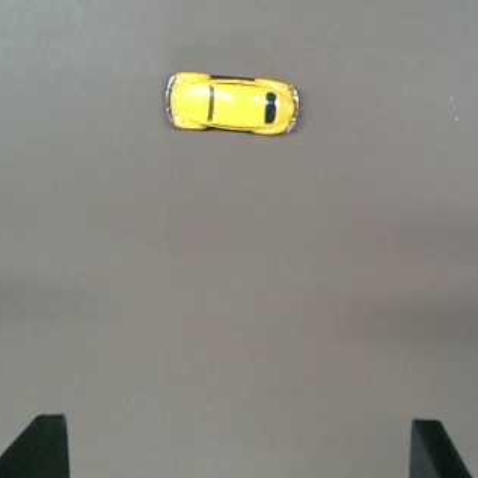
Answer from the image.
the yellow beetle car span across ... 44 millimeters
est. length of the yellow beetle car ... 113 millimeters
